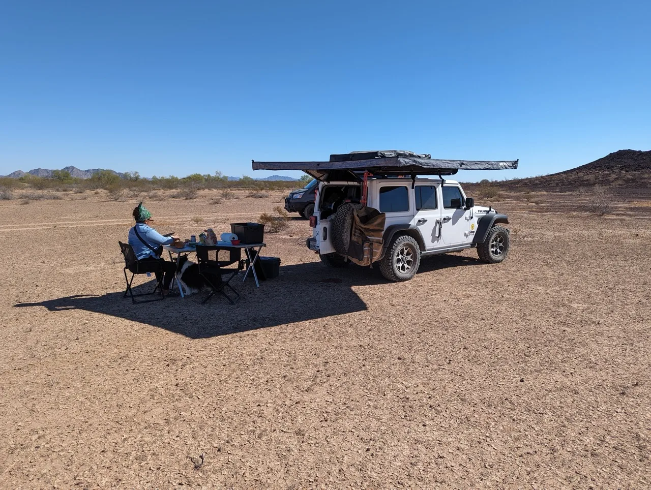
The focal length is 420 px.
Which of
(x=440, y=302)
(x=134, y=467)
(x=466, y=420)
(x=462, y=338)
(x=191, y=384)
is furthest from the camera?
(x=440, y=302)

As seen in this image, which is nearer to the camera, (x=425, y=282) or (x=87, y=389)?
(x=87, y=389)

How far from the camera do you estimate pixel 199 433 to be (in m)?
3.17

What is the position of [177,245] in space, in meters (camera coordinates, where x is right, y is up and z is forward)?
(-2.29, -0.01, 6.48)

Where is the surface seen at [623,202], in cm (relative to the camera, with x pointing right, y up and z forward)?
(2110, 304, 2977)

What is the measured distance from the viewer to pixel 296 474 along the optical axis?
2.73 metres

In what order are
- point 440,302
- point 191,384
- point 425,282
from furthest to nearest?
point 425,282
point 440,302
point 191,384

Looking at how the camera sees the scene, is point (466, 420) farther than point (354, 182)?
No

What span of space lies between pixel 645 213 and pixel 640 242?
1163cm

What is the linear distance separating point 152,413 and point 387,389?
6.63ft

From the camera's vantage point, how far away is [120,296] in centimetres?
684

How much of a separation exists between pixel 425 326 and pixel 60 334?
455 cm

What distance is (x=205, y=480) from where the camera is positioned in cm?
268

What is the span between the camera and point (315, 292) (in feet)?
23.1

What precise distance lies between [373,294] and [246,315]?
2.14 metres

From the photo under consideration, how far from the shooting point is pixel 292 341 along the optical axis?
4.93 meters

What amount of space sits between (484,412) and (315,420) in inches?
54.4

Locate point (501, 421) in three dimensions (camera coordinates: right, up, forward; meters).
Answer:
(1.39, -1.39, 3.31)

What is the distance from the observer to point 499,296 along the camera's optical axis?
6.66 meters

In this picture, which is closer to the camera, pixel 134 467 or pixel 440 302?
pixel 134 467

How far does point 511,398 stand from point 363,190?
4.06m

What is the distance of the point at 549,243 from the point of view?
38.7 feet

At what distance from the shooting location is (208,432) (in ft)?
10.4
